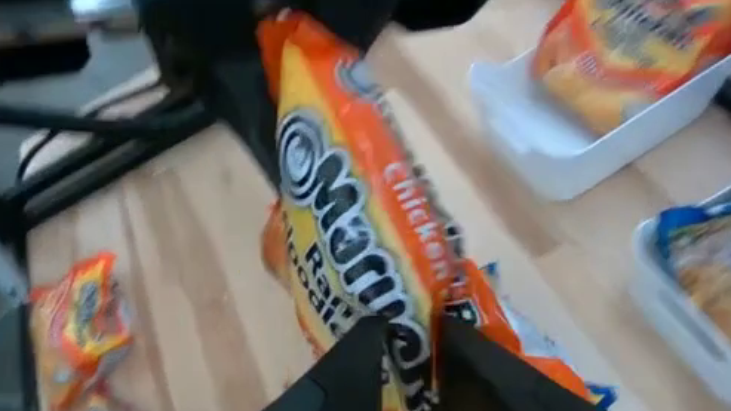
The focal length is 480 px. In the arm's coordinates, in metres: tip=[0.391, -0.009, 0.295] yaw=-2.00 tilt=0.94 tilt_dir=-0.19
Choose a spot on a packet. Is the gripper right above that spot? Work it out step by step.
Packet: at (633, 37)
Going straight down, the gripper lands at: (410, 335)
Gap right in the image ≈ 0.159 m
Gap up in the image ≈ 0.311 m
Image right, in the arm's axes = (cos(yaw), sin(yaw)) = (cos(-2.00), sin(-2.00)) = (-0.416, -0.909)
Image up, in the arm's axes = (-sin(yaw), cos(yaw)) = (0.909, -0.416)
Move = gap right * image right + gap up * image up = 0.159 * (-0.416, -0.909) + 0.311 * (0.909, -0.416) = (0.217, -0.274) m
New position = tip + move = (0.391, -0.009) + (0.217, -0.274) = (0.608, -0.283) m
Distance to move = sqrt(0.217^2 + (-0.274)^2) = 0.350 m
Lined up (within 0.02 m)? 0.350 >= 0.02, so no
